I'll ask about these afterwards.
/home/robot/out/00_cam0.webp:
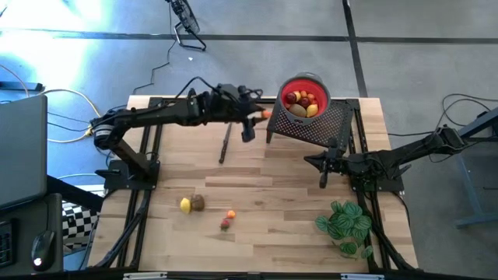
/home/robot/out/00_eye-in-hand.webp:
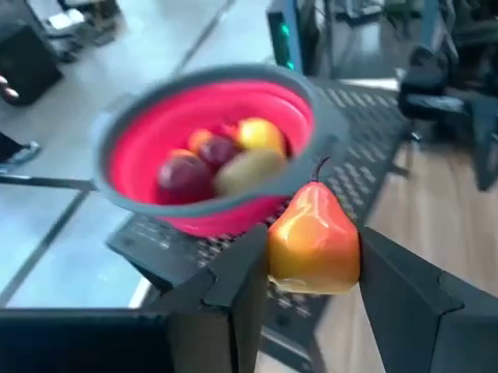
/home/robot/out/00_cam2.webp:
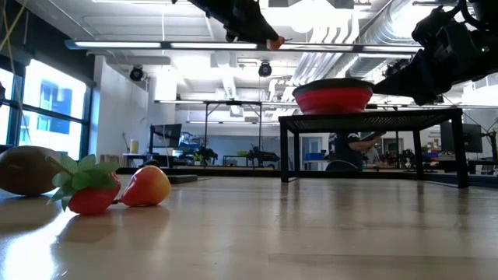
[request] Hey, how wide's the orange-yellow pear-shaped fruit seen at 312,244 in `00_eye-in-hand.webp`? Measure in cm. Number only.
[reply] 2.7
